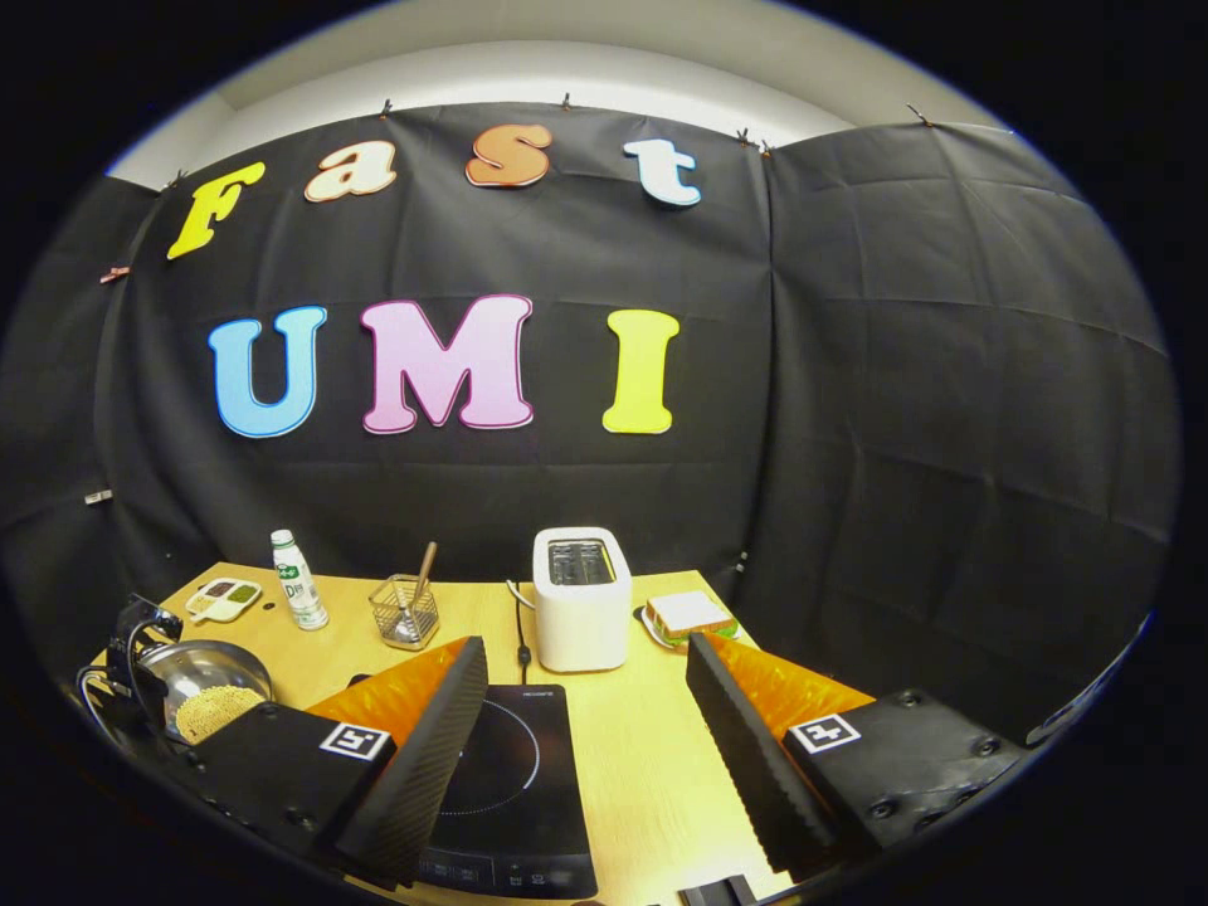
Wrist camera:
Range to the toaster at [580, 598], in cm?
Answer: 46.6
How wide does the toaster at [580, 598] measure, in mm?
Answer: 119
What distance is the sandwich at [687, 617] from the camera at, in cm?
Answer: 55.6
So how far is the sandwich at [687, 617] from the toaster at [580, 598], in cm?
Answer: 20.1
